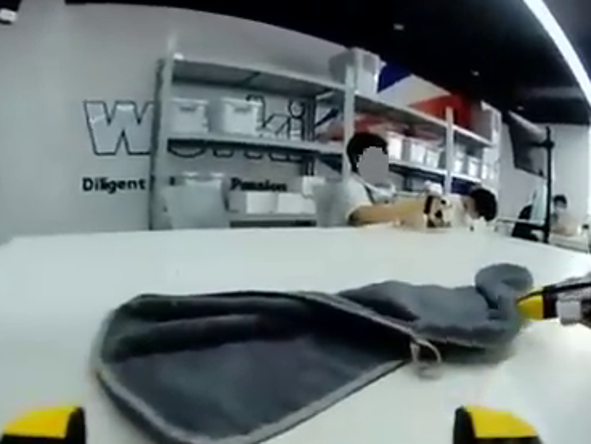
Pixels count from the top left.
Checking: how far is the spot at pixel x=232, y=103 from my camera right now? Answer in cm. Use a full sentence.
The spot at pixel x=232, y=103 appears at a camera distance of 218.1 cm.
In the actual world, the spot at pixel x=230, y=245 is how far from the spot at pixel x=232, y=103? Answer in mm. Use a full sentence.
The spot at pixel x=230, y=245 and the spot at pixel x=232, y=103 are 1566 mm apart.
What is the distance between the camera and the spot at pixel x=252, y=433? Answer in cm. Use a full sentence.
In this image, the depth of the spot at pixel x=252, y=433 is roughly 19.0 cm.
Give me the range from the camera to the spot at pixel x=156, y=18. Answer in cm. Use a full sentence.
From where the picture was taken, the spot at pixel x=156, y=18 is about 239.9 cm away.
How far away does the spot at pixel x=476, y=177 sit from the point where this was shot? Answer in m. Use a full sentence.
The camera sees the spot at pixel x=476, y=177 at a depth of 4.141 m.
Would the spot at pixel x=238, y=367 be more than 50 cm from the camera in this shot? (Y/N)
N
